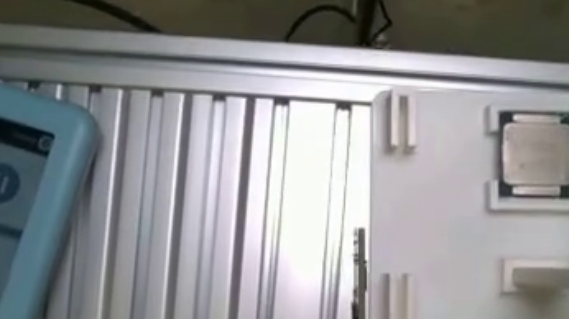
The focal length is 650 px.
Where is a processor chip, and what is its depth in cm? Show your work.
Pixel: (536, 142)
Edges: (536, 114), (536, 198)
Span in pixels = 198 − 114 = 84 px
Real span ≈ 5.1 cm
Distance = focal length × real span / span in pixels = 650 × 5.1 / 84 = 39.5 cm
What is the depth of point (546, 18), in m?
1.31
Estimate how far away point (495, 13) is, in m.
1.31
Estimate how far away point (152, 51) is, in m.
0.42
